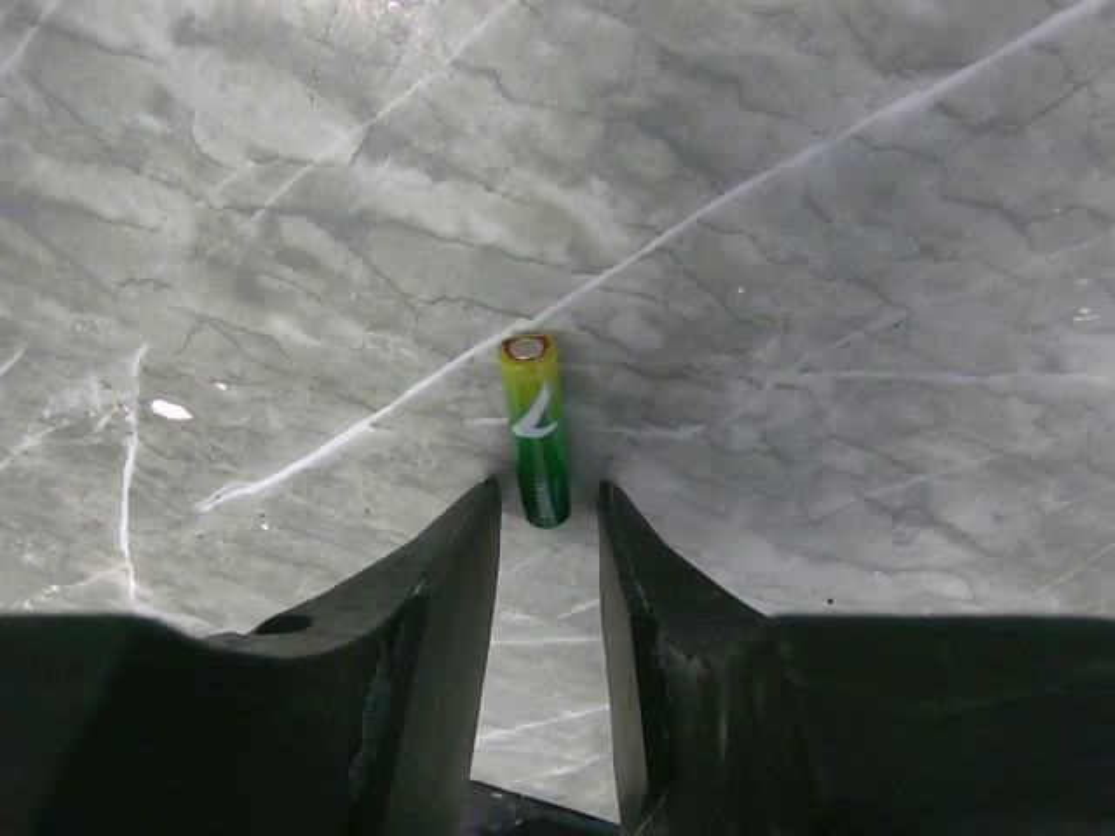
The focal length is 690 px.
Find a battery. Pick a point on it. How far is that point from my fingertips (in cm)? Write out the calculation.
Where the fingertips would meet: at (545, 499), depth ≈ 14.9 cm
Battery: at (528, 356), depth ≈ 12.1 cm
Ahead = object depth - fingertip depth = 12.1 - 14.9 = -2.8 cm
Right of the fingertips ≈ -0.2 cm
Down from the fingertips ≈ -2.9 cm
Straight-line distance = √(ahead² + right² + down²) = √((-2.8)² + (-0.2)² + (-2.9)²) = 4.0 cm
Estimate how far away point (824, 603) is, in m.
0.17
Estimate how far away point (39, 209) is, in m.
0.11
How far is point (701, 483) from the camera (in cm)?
14.5
